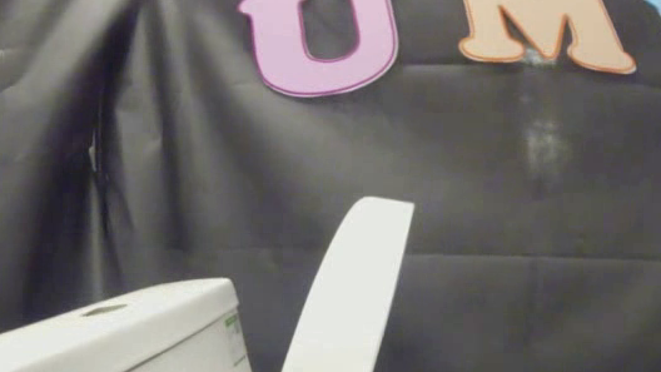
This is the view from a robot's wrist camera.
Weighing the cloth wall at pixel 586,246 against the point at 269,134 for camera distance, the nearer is the cloth wall at pixel 586,246.
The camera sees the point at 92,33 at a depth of 372 millimeters.
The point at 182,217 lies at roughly 396 millimeters from the camera.
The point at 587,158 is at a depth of 324 millimeters.
